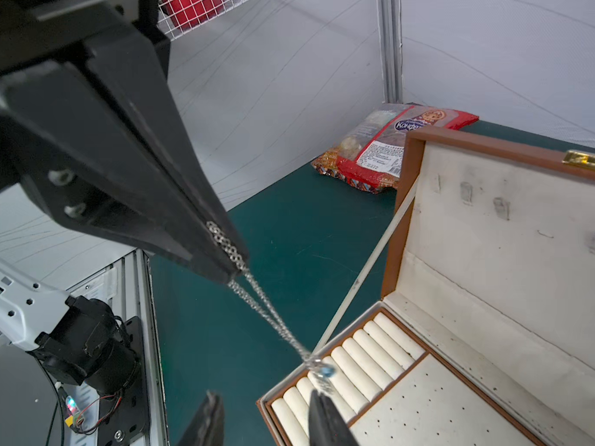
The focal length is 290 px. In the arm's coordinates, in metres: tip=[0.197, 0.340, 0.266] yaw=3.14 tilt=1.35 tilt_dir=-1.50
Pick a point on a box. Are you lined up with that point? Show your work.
Box: pixel (498, 397)
Going straight down, the gripper lands: below the picture
Gap right in the picture ≈ 0.141 m
Gap up in the picture ≈ 0.070 m
Picture right, in the arm's axes = (cos(yaw), sin(yaw)) = (cos(3.14), sin(3.14)) = (-1.000, 0.002)
Picture up, in the arm's axes = (-sin(yaw), cos(yaw)) = (-0.002, -1.000)
Move = gap right · picture right + gap up · picture up = 0.141 · (-1.000, 0.002) + 0.070 · (-0.002, -1.000) = (-0.141, -0.070) m
Target = tip + move = (0.197, 0.340) + (-0.141, -0.070) = (0.056, 0.270) m
Length of the move = √((-0.141)² + (-0.070)²) = 0.157 m
Lined up (within 0.02 m)? 0.157 ≥ 0.02, so no
